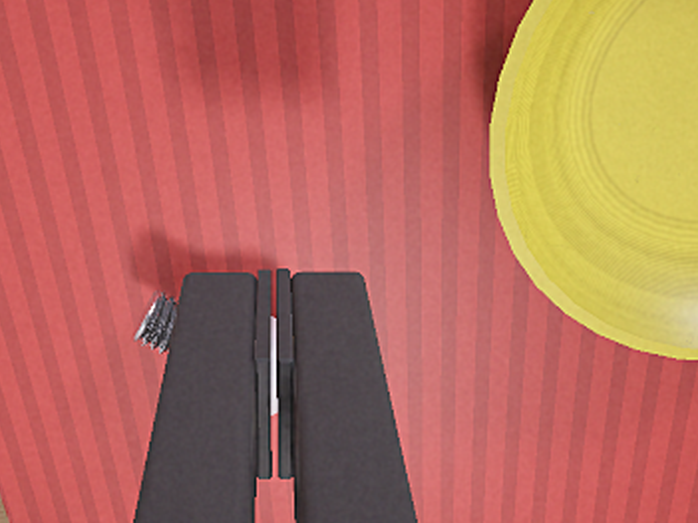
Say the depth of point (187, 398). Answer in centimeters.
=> About 9.6 cm.
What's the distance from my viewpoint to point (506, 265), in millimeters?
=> About 185 mm.
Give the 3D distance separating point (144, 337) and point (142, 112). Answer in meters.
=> About 0.053 m.
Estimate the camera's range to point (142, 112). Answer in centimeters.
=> About 15.9 cm.
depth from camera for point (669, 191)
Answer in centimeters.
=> About 17.3 cm.
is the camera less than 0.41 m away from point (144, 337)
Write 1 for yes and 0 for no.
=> 1
